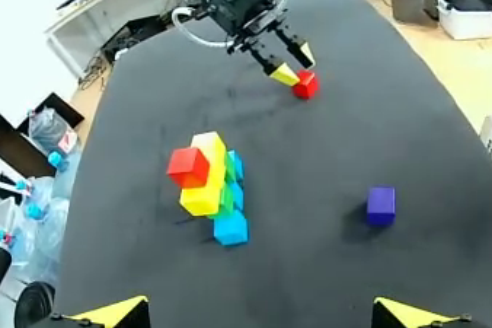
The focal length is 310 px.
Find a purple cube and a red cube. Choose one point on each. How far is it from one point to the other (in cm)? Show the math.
Purple cube: at (382, 198), depth ≈ 30.8 cm
Red cube: at (188, 168), depth ≈ 29.1 cm
Offset in the image plane ≈ 20.1 cm
Depth offset = 30.8 − 29.1 = 1.7 cm
Total distance = √(offset in the image plane² + depth offset²) = √(20.1² + 1.7²) = 20.2 cm
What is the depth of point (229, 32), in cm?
40.5
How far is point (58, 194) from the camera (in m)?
1.209
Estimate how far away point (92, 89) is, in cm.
245.9
